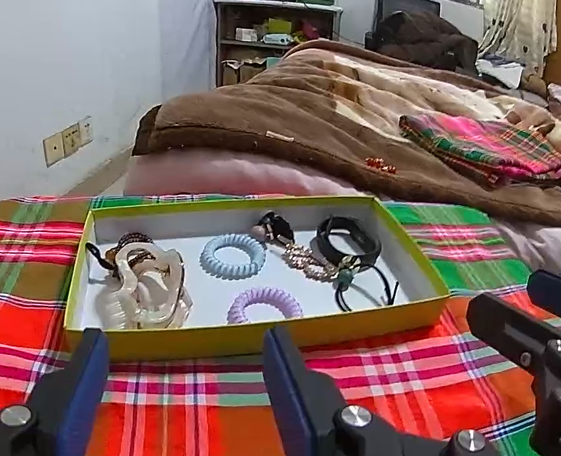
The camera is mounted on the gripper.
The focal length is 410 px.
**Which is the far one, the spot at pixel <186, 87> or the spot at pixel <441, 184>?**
the spot at pixel <186, 87>

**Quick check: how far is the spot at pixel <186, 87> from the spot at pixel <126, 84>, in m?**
0.558 metres

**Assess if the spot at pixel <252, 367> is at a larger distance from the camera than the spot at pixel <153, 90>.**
no

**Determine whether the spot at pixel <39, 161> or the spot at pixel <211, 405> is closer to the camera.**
the spot at pixel <211, 405>

